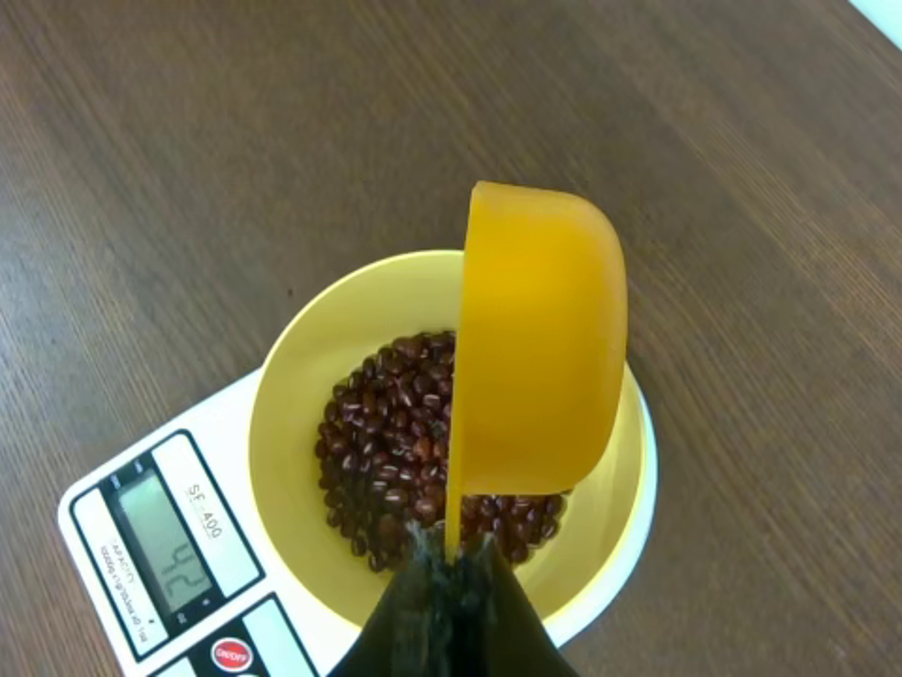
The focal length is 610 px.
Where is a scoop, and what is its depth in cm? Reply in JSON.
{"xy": [540, 341], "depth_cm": 10.6}
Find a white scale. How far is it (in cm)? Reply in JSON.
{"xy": [207, 612], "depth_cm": 22.4}
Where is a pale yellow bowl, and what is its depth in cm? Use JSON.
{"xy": [395, 299], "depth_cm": 21.4}
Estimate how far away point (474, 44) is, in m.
0.338
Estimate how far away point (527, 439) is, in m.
0.108
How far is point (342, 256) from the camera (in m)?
0.294
